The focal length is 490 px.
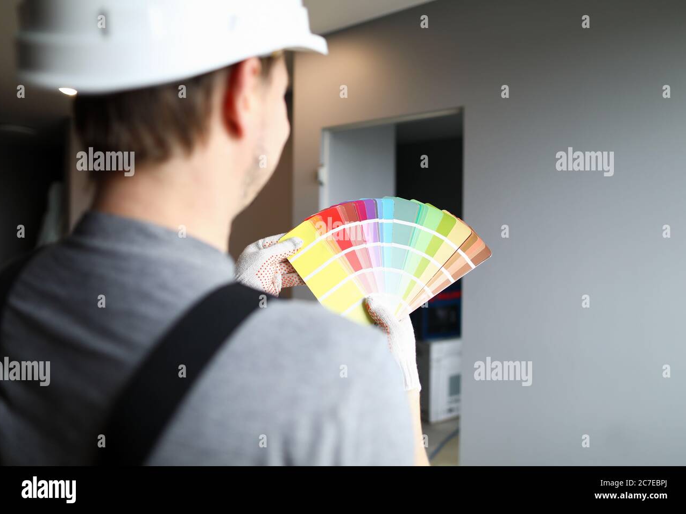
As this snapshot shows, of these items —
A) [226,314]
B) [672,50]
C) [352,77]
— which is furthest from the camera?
[352,77]

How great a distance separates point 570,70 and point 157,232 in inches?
88.7

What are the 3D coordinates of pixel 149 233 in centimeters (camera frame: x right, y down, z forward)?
(-17, -2, 43)

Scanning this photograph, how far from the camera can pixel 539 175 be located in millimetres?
2257

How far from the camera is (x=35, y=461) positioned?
0.44 meters

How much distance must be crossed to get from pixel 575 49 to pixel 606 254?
92 cm

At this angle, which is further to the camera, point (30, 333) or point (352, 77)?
point (352, 77)

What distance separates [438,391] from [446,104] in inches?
86.5

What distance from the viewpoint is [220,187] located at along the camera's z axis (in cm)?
49

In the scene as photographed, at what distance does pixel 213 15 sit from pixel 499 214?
2112 mm

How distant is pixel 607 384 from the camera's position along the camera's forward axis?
2102 mm

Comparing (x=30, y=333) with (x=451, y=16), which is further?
(x=451, y=16)

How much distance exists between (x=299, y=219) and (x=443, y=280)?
218 cm

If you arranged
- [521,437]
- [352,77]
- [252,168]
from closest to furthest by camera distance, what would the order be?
[252,168], [521,437], [352,77]

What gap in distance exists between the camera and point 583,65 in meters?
2.14

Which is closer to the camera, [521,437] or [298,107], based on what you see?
[521,437]

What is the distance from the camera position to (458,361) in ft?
12.8

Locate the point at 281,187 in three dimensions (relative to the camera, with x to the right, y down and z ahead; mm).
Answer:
(-508, -577, 4025)

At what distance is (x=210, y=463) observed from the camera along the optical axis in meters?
0.40

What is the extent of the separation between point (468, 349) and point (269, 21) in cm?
227

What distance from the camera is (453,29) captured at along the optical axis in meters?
2.52

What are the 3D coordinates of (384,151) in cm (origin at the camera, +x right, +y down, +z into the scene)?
(31, -78, 359)

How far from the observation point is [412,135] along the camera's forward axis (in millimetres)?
5053
